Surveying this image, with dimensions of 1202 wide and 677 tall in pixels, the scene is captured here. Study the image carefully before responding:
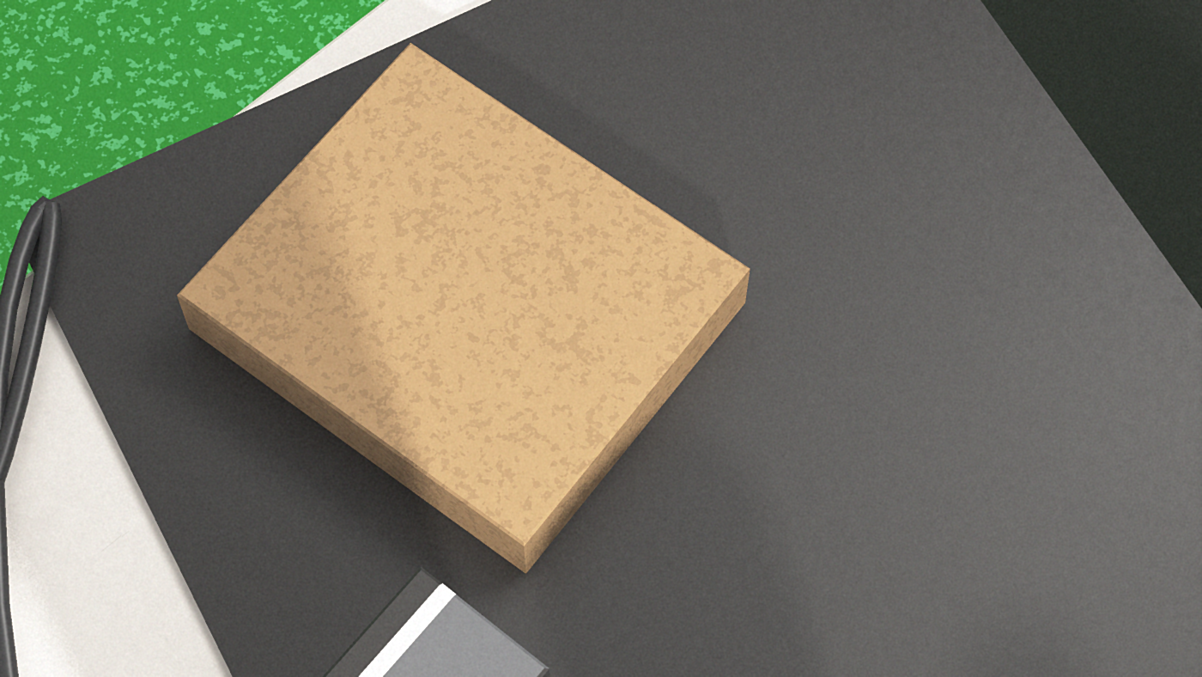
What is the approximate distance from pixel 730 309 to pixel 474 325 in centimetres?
8.1

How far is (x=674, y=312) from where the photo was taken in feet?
2.36

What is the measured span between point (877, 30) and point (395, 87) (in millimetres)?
166

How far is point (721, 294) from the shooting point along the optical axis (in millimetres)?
722

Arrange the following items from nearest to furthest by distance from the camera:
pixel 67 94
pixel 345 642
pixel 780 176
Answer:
pixel 345 642 < pixel 780 176 < pixel 67 94

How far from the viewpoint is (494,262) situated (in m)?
0.73

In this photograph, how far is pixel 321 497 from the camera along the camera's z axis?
2.367ft

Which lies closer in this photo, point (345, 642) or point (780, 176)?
point (345, 642)

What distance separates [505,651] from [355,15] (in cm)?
111.9

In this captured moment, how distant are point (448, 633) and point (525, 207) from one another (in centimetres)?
24.4

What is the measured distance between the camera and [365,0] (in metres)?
1.59

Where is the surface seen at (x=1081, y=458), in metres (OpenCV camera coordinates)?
(0.149, 0.037, 0.728)

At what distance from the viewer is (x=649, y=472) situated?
0.72 m

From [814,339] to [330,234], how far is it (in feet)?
0.51

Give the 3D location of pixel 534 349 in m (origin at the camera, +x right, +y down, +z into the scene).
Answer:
(-0.020, 0.003, 0.714)

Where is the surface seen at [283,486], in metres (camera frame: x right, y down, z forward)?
(-0.097, 0.045, 0.723)

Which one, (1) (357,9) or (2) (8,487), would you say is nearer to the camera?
(2) (8,487)

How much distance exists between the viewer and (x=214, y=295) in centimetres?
72.1

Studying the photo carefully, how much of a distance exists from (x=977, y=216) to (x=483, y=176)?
161 millimetres

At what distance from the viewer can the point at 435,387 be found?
0.71m

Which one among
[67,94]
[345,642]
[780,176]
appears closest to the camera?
[345,642]

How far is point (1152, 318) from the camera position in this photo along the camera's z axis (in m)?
0.75
